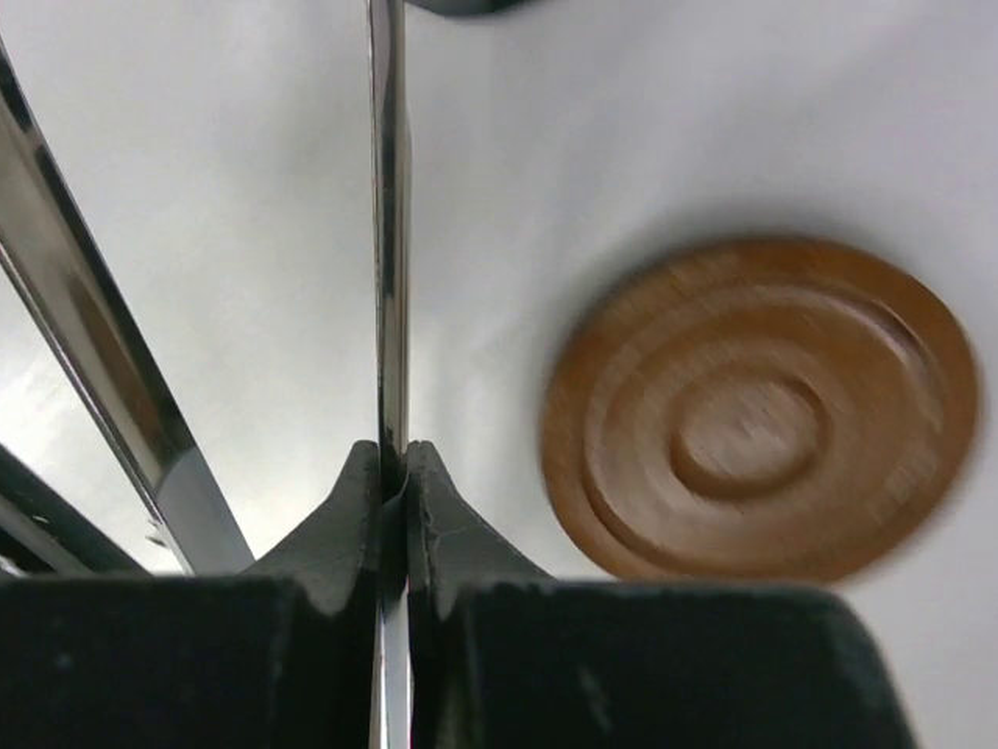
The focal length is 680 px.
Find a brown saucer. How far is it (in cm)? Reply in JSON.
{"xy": [763, 397], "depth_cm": 17.5}
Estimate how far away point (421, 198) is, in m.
0.17
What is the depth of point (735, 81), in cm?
15.4
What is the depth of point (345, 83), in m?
0.17
